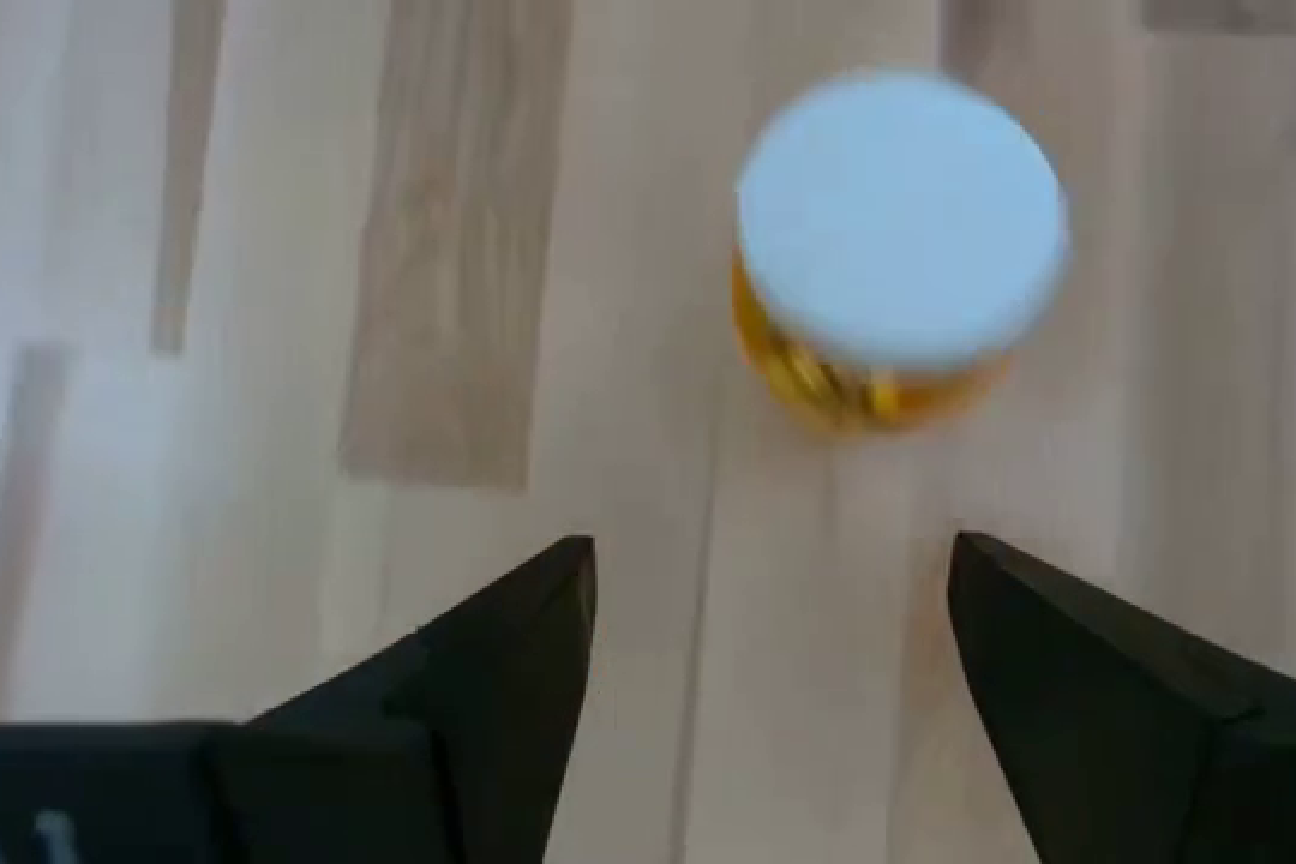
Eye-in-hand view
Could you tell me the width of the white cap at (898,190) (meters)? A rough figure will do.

Approximately 0.04 m.

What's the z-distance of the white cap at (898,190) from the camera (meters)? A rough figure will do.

About 0.10 m.

